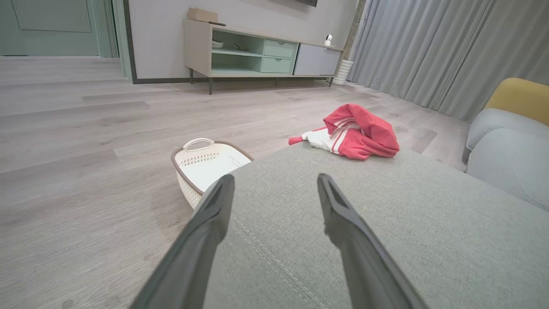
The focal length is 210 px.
Operator: What depth would a depth sensor at the camera report for the low cabinet near (257,54)?
Robot: 189 cm
Operator: What depth would a depth sensor at the camera report for point (48,32)?
Robot: 179 cm
Operator: What depth would a depth sensor at the camera report for point (237,81)?
Robot: 226 cm
